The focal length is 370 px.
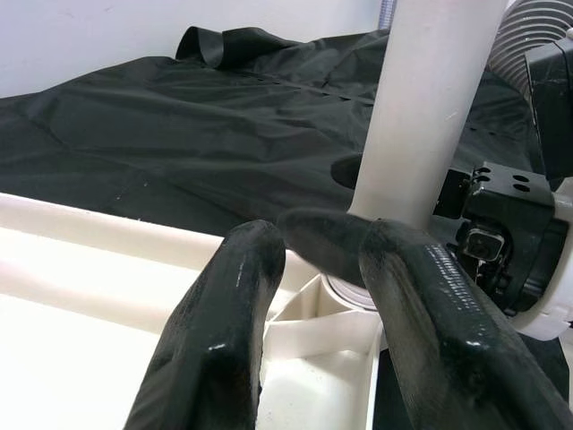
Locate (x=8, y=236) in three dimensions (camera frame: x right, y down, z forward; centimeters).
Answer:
(-17.5, 1.4, 22.1)

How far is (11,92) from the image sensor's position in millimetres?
427

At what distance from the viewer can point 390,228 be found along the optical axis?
84mm

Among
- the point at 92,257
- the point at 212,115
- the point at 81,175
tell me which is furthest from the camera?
the point at 212,115

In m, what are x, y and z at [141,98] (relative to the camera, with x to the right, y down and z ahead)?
(-0.182, -0.142, 0.439)

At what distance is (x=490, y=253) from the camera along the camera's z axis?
150 millimetres

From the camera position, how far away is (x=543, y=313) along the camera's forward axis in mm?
138

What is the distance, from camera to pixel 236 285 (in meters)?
0.065

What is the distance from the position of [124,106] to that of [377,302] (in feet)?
1.383

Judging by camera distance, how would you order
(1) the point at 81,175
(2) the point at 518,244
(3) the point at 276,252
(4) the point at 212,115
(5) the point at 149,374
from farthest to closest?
(4) the point at 212,115
(1) the point at 81,175
(2) the point at 518,244
(3) the point at 276,252
(5) the point at 149,374

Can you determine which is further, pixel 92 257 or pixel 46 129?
pixel 46 129

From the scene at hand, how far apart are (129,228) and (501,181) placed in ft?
0.653

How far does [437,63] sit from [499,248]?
0.081m

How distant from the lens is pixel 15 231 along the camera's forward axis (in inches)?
8.81

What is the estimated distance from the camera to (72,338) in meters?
0.186

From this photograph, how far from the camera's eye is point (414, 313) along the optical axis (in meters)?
0.065

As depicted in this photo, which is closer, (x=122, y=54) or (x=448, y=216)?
(x=448, y=216)

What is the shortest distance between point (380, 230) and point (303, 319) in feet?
0.402

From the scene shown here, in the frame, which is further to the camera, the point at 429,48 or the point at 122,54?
the point at 122,54

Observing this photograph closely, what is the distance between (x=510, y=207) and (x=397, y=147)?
51 millimetres

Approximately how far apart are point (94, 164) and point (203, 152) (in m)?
0.097

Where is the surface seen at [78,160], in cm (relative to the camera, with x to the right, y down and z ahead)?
(-19.1, -4.8, 32.2)

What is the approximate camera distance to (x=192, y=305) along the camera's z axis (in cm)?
6.3
